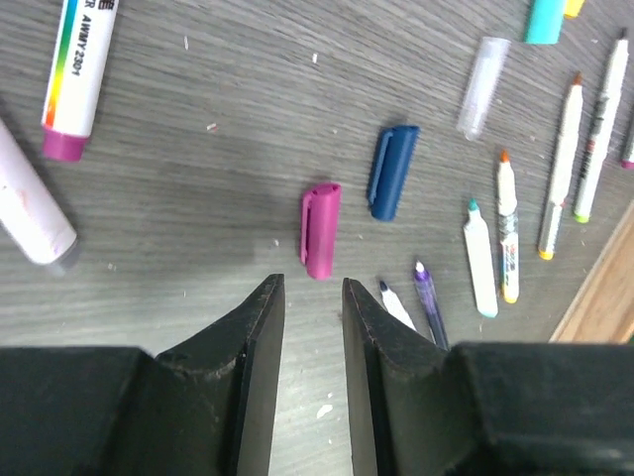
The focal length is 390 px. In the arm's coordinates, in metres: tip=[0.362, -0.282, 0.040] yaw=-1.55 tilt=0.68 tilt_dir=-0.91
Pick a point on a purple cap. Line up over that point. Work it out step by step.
Purple cap: pixel (64, 148)
Going straight down, the gripper lands at: (285, 259)
Offset right in the picture ≈ -0.067 m
Offset up in the picture ≈ 0.059 m
Picture right, in the arm's axes = (cos(yaw), sin(yaw)) = (cos(-1.55), sin(-1.55)) = (0.021, -1.000)
Picture up, in the arm's axes = (-sin(yaw), cos(yaw)) = (1.000, 0.021)
Move = offset right × picture right + offset up × picture up = -0.067 × (0.021, -1.000) + 0.059 × (1.000, 0.021) = (0.058, 0.068) m
Goal = tip + move = (0.362, -0.282) + (0.058, 0.068) = (0.420, -0.214) m
Length of the move = √(0.058² + 0.068²) = 0.089 m
Lined up before moving (within 0.02 m)? 0.089 ≥ 0.02, so no
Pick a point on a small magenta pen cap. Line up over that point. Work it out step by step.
Small magenta pen cap: pixel (322, 200)
Going straight down, the gripper lands at: (285, 259)
Offset right in the picture ≈ 0.011 m
Offset up in the picture ≈ 0.029 m
Picture right, in the arm's axes = (cos(yaw), sin(yaw)) = (cos(-1.55), sin(-1.55)) = (0.021, -1.000)
Picture up, in the arm's axes = (-sin(yaw), cos(yaw)) = (1.000, 0.021)
Move = offset right × picture right + offset up × picture up = 0.011 × (0.021, -1.000) + 0.029 × (1.000, 0.021) = (0.029, -0.010) m
Goal = tip + move = (0.362, -0.282) + (0.029, -0.010) = (0.391, -0.292) m
Length of the move = √(0.029² + (-0.010)²) = 0.031 m
Lined up before moving (within 0.02 m)? 0.031 ≥ 0.02, so no
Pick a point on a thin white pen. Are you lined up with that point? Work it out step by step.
Thin white pen: pixel (571, 119)
Going straight down, the gripper lands at: (285, 259)
Offset right in the picture ≈ 0.180 m
Offset up in the picture ≈ 0.044 m
Picture right, in the arm's axes = (cos(yaw), sin(yaw)) = (cos(-1.55), sin(-1.55)) = (0.021, -1.000)
Picture up, in the arm's axes = (-sin(yaw), cos(yaw)) = (1.000, 0.021)
Move = offset right × picture right + offset up × picture up = 0.180 × (0.021, -1.000) + 0.044 × (1.000, 0.021) = (0.048, -0.179) m
Goal = tip + move = (0.362, -0.282) + (0.048, -0.179) = (0.410, -0.461) m
Length of the move = √(0.048² + (-0.179)²) = 0.185 m
Lined up (within 0.02 m)? 0.185 ≥ 0.02, so no
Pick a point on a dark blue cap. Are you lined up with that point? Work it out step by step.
Dark blue cap: pixel (397, 141)
Going straight down, the gripper lands at: (285, 259)
Offset right in the picture ≈ 0.047 m
Offset up in the picture ≈ 0.047 m
Picture right, in the arm's axes = (cos(yaw), sin(yaw)) = (cos(-1.55), sin(-1.55)) = (0.021, -1.000)
Picture up, in the arm's axes = (-sin(yaw), cos(yaw)) = (1.000, 0.021)
Move = offset right × picture right + offset up × picture up = 0.047 × (0.021, -1.000) + 0.047 × (1.000, 0.021) = (0.048, -0.046) m
Goal = tip + move = (0.362, -0.282) + (0.048, -0.046) = (0.410, -0.328) m
Length of the move = √(0.048² + (-0.046)²) = 0.066 m
Lined up (within 0.02 m)? 0.066 ≥ 0.02, so no
